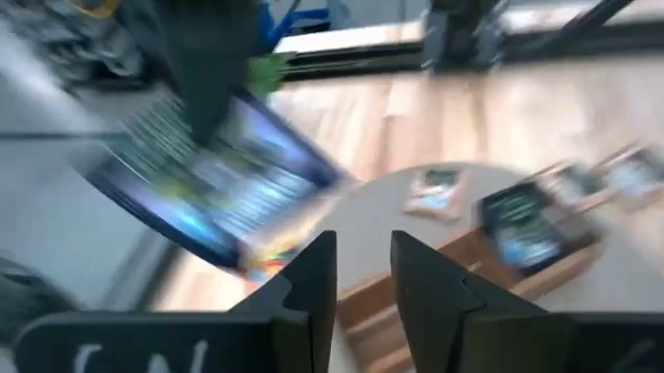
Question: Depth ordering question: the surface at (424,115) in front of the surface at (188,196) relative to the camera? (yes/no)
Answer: no

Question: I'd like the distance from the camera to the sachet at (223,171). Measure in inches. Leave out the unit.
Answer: 4.9

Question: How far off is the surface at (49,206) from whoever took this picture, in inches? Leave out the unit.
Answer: 79.9

